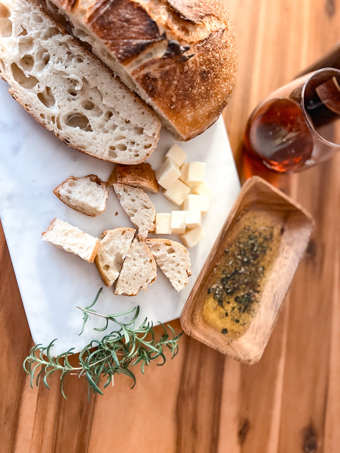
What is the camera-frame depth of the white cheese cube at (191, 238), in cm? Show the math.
Opposite edges: (183, 244), (201, 227)
True size across the view ≈ 2.4 cm
Size in the image = √((201 - 183)² + (244 - 227)²) = 25 px
Focal length ≈ 380 px
Depth = focal length × true size / size in the image = 380 × 2.4 / 25 = 36.5 cm
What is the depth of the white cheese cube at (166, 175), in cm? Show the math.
Opposite edges: (176, 164), (158, 184)
True size across the view ≈ 2.4 cm
Size in the image = √((176 - 158)² + (184 - 164)²) = 27 px
Depth = focal length × true size / size in the image = 380 × 2.4 / 27 = 33.8 cm
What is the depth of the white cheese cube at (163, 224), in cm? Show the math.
Opposite edges: (162, 213), (162, 234)
True size across the view ≈ 2.0 cm
Size in the image = 234 - 213 = 21 px
Depth = focal length × true size / size in the image = 380 × 2.0 / 21 = 36.2 cm
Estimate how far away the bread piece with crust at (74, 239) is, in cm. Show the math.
Opposite edges: (47, 227), (97, 252)
True size across the view ≈ 4.7 cm
Size in the image = √((97 - 47)² + (252 - 227)²) = 56 px
Depth = focal length × true size / size in the image = 380 × 4.7 / 56 = 31.9 cm
